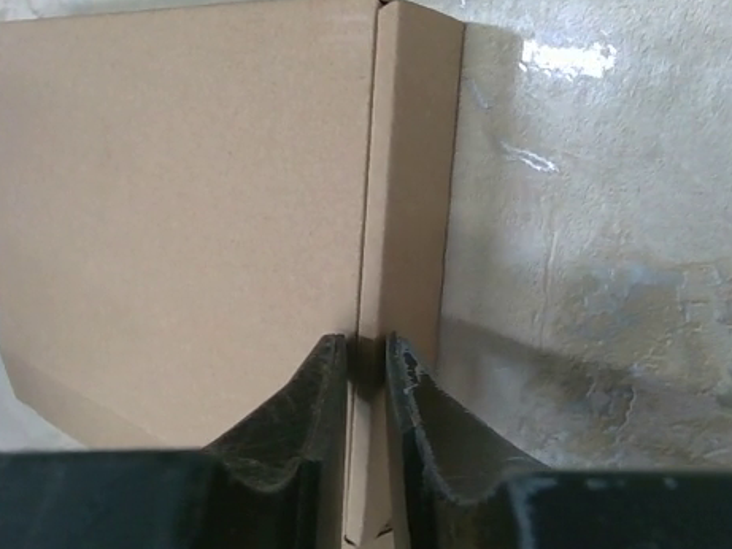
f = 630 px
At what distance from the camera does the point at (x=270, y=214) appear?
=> 15.3 centimetres or so.
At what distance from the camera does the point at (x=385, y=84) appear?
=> 12.9 centimetres or so.
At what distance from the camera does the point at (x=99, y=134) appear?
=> 19.3 centimetres or so.
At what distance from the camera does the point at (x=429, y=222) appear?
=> 15.3 centimetres or so.
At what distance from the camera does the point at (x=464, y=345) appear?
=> 16.6 centimetres or so.
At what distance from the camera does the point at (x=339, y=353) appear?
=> 12.8 centimetres or so.
